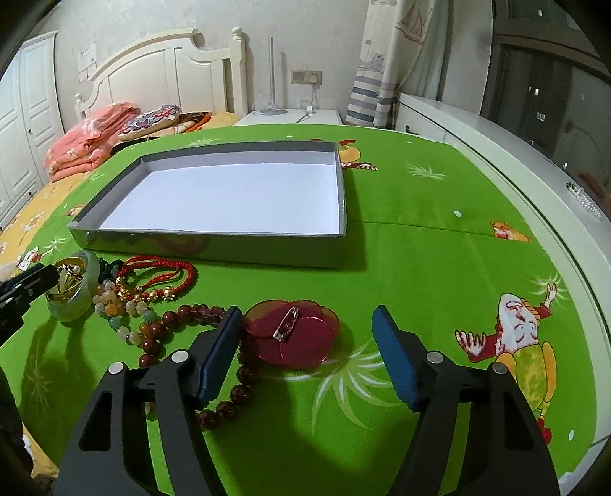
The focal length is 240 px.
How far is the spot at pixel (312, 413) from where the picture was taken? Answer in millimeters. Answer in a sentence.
In camera coordinates, the spot at pixel (312, 413) has a depth of 100 mm.

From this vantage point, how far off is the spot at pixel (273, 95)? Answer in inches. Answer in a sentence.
From the viewpoint of this photo, the spot at pixel (273, 95) is 44.3 in away.

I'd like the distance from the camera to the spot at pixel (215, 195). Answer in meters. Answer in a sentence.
From where the picture was taken, the spot at pixel (215, 195) is about 0.230 m away.

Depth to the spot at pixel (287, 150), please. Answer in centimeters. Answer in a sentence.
The spot at pixel (287, 150) has a depth from the camera of 26.7 cm.

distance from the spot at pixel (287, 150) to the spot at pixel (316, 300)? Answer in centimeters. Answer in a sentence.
The direct distance between the spot at pixel (287, 150) and the spot at pixel (316, 300) works out to 19.7 cm.

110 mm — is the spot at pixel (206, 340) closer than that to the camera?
Yes

